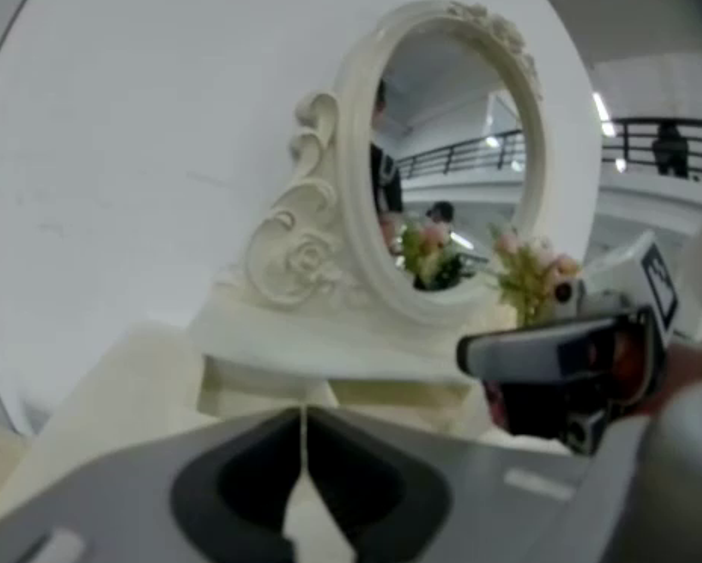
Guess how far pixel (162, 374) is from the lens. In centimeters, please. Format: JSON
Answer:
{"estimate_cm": 20.8}
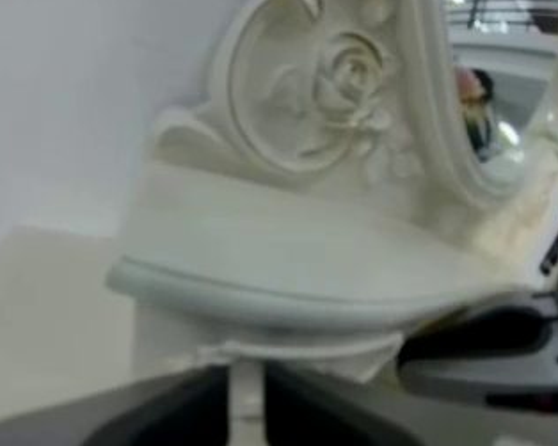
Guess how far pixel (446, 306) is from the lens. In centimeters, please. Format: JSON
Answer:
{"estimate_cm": 14.4}
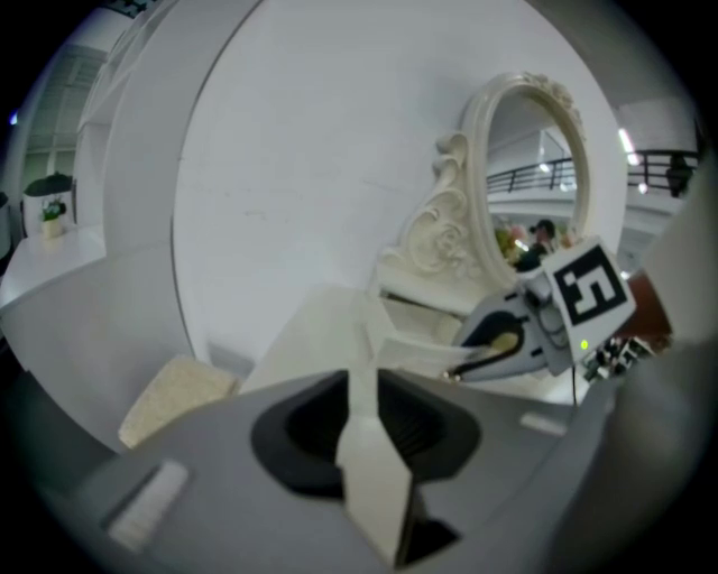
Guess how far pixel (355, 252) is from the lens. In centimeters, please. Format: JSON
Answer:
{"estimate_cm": 38.7}
